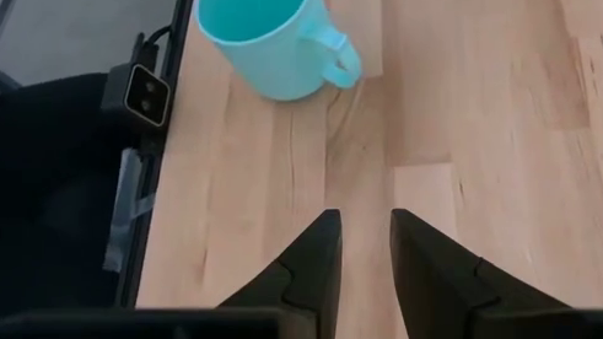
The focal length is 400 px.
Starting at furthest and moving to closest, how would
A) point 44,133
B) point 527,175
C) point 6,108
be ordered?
point 6,108, point 44,133, point 527,175

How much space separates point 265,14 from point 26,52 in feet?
7.16

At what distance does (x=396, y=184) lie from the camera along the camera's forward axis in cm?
28.0

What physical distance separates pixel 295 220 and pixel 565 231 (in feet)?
0.59

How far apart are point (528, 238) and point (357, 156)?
0.13m

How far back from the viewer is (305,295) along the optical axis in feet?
0.21

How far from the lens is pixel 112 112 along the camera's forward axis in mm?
326

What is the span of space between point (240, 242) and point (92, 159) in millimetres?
203

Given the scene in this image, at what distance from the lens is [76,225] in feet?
1.28

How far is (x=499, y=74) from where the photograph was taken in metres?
0.28

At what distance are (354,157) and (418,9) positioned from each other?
141mm

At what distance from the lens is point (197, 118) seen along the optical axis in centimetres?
36.0

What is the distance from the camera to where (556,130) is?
0.26 meters

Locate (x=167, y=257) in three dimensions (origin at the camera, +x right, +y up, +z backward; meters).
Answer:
(-0.103, -0.068, -0.322)

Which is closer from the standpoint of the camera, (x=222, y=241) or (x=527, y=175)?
(x=527, y=175)

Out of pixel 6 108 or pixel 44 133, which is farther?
pixel 6 108

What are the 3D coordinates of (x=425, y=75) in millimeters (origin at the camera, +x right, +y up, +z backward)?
(97, 73, -301)

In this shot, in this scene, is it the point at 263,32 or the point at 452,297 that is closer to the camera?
the point at 452,297

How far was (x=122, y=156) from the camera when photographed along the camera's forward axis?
377 mm

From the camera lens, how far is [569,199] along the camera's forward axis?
0.24 metres

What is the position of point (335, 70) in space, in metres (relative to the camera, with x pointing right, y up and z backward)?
(0.026, 0.073, -0.291)

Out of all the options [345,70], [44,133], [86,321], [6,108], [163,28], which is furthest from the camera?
[6,108]

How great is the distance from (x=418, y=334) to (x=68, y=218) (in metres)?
0.40
